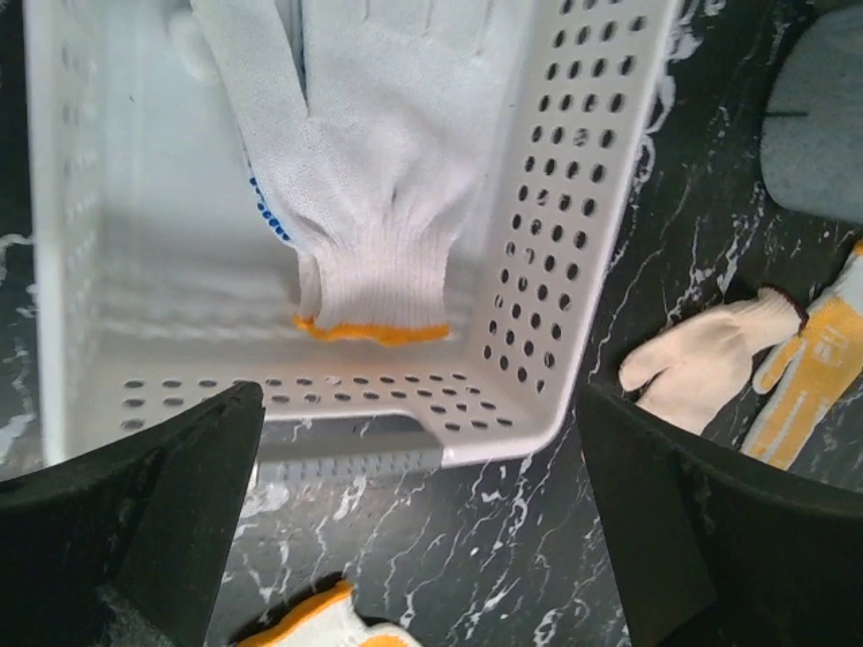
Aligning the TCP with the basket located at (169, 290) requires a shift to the left.
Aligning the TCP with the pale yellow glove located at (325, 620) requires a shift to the left.
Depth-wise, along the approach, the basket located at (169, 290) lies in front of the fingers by 8 centimetres.
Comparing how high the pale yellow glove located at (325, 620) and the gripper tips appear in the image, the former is lower.
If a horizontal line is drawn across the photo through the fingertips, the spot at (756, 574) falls below it.
